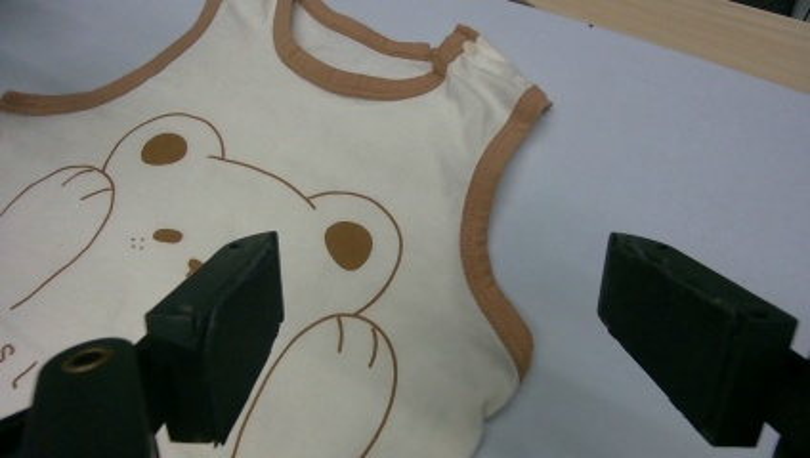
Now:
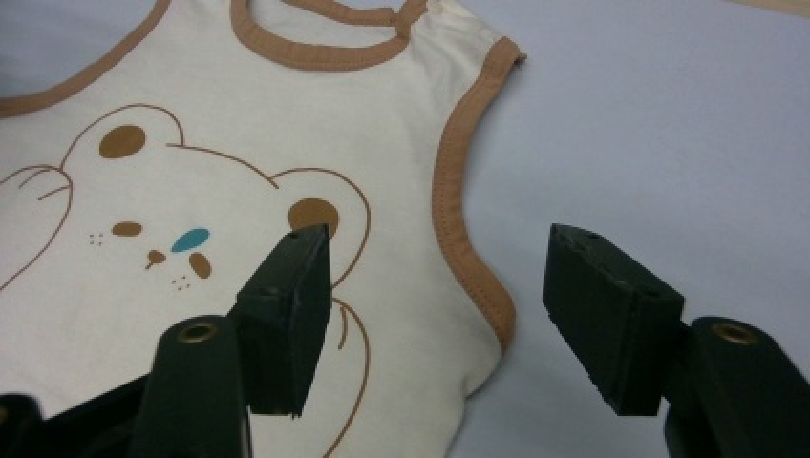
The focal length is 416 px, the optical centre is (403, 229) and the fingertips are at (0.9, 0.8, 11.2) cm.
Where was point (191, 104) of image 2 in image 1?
[233, 118]
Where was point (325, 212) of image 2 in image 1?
[359, 236]
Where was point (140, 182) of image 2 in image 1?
[181, 190]
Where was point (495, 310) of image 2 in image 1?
[516, 342]
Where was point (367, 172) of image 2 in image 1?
[400, 201]
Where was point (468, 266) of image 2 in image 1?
[492, 298]
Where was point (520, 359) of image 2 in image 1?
[536, 389]
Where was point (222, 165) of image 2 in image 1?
[262, 181]
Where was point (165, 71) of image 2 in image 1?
[208, 83]
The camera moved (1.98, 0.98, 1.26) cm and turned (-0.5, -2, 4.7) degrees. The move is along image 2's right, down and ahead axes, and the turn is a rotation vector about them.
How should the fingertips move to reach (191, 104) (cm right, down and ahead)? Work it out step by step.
In image 1: (233, 118)
Lens distortion: small
With the camera's turn undone = (233, 118) rotated by (0.5, 2, -4.7) degrees = (241, 129)
Parallax in x = 241 - 191 = 50 px
Pixels from centre = 241 - 403 = -162 px
Depth = (focal length * move right - pixels from centre * move ahead) / parallax = (416 * 1.98 - (-162) * 1.26) / 50 = (823.68 - (-204.12)) / 50 = 1027.8 / 50 = 20.6 cm
Right of the camera = (x - centre x) * depth / focal length = (191 - 403) * 20.6 / 416 = -10.5 cm
Down from the camera = (y - centre y) * depth / focal length = (104 - 229) * 20.6 / 416 = -6.2 cm
Offset = (right, down, depth) - fingertips = (-10.5, -6.2, 20.6) - (0.9, 0.8, 11.2) = (-11.4, -7.0, 9.4) cm
Would the fingertips close on that exact spot? no
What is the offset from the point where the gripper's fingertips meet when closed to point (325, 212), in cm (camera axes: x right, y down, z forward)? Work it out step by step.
In image 1: (359, 236)
Lens distortion: small
With the camera's turn undone = (359, 236) rotated by (0.5, 2, -4.7) degrees = (374, 235)
Parallax in x = 374 - 325 = 49 px
Pixels from centre = 374 - 403 = -29 px
Depth = (focal length * move right - pixels from centre * move ahead) / parallax = (416 * 1.98 - (-29) * 1.26) / 49 = (823.68 - (-36.54)) / 49 = 860.22 / 49 = 17.6 cm
Right of the camera = (x - centre x) * depth / focal length = (325 - 403) * 17.6 / 416 = -3.3 cm
Down from the camera = (y - centre y) * depth / focal length = (212 - 229) * 17.6 / 416 = -0.7 cm
Offset = (right, down, depth) - fingertips = (-3.3, -0.7, 17.6) - (0.9, 0.8, 11.2) = (-4.2, -1.5, 6.4) cm
Would the fingertips close on that exact spot? no
